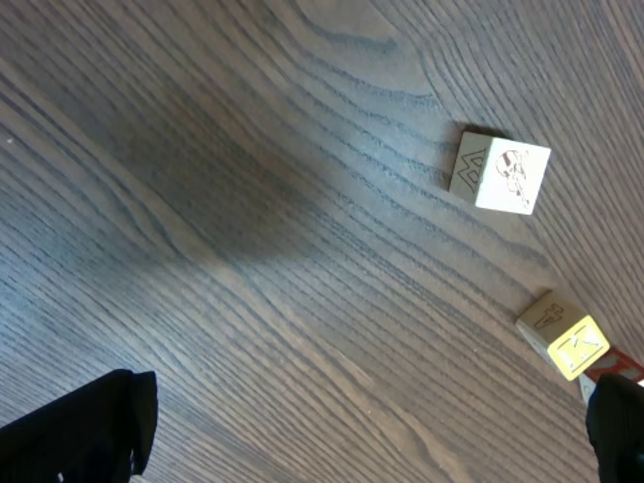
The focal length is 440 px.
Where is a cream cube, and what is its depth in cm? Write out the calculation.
Position in the image: (498, 173)
Edge pixels: (455, 165), (541, 183)
Span in pixels = √((541 - 455)² + (183 - 165)²) = 88 px
True span ≈ 3.9 cm
Depth = focal length · true span / span in pixels = 440 · 3.9 / 88 = 19.5 cm
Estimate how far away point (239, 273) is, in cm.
20.8
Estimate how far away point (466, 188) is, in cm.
20.0
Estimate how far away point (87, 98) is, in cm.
17.1
